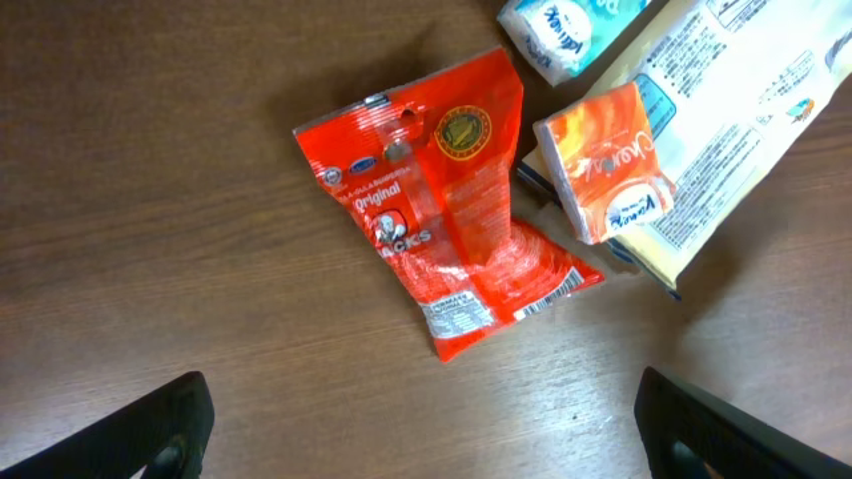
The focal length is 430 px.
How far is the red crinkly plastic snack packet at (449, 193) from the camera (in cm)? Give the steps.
Physical span ≈ 14.0 cm
Endpoints: (397, 88), (514, 322)
Span in the image = √((514 - 397)² + (322 - 88)²) = 262 px
Distance = focal length × physical span / span in the image = 430 × 14.0 / 262 = 23.0 cm
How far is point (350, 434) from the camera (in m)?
0.28
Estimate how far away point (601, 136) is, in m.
0.23
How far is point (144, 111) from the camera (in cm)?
22.2
